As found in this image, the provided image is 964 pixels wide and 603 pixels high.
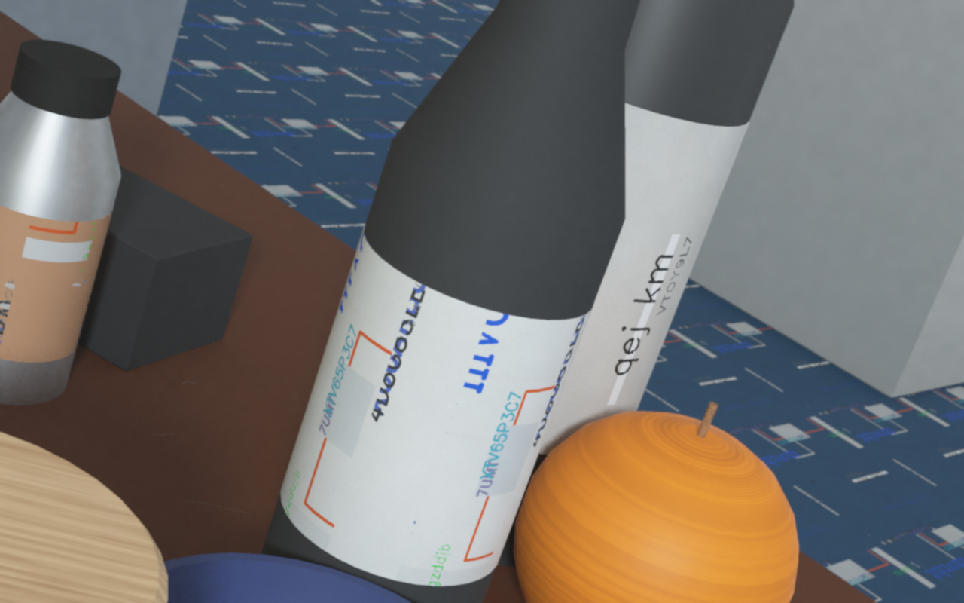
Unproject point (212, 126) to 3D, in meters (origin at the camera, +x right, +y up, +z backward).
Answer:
(-0.551, 0.358, -3.586)

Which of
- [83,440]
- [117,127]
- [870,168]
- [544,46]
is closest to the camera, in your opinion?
[544,46]

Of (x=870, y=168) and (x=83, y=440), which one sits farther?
(x=870, y=168)

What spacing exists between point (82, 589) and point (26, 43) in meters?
0.286

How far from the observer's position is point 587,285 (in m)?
0.418

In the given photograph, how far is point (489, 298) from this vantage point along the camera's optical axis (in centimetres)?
40.6

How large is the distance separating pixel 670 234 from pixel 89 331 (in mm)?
202

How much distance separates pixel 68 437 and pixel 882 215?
9.770 feet

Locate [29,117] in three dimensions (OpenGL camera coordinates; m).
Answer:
(-0.131, 0.053, -0.509)

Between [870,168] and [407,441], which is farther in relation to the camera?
[870,168]

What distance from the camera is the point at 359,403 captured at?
42.3cm

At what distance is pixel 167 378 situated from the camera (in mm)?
586

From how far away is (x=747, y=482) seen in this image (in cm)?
47.8

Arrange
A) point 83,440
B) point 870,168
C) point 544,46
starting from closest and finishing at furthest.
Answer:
point 544,46 → point 83,440 → point 870,168

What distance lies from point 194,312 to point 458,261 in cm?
21.9

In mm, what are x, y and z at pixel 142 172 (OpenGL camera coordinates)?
(-148, 56, -763)

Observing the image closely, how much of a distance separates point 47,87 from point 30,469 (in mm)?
234

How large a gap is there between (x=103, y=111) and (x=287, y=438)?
12.5 centimetres

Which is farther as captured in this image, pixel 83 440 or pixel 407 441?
pixel 83 440

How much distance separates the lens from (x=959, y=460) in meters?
3.185

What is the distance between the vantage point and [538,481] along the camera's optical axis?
49.2 cm

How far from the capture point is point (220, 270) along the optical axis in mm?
604

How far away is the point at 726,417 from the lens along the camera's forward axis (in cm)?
300.8
